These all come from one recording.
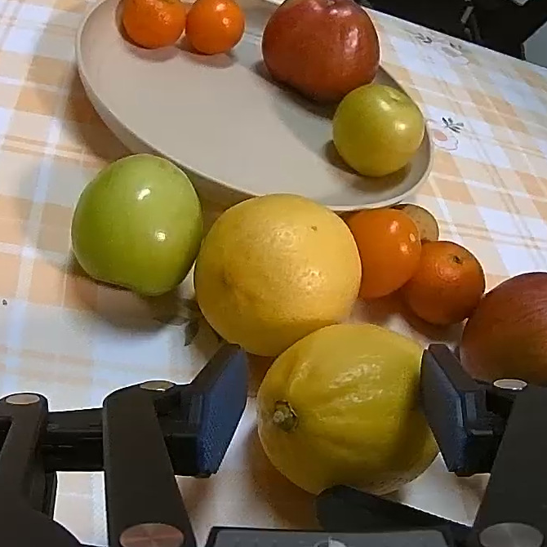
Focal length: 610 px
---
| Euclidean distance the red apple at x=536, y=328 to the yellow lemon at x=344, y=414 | 0.10 m. |
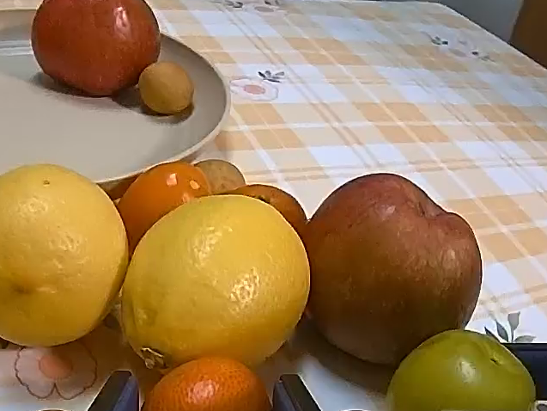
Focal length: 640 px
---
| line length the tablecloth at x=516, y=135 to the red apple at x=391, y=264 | 0.27 m. |
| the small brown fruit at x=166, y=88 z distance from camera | 0.32 m. |
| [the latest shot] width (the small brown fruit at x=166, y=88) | 0.03 m. |
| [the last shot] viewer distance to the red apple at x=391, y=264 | 0.19 m. |
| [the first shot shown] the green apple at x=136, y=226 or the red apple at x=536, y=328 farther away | The red apple. |
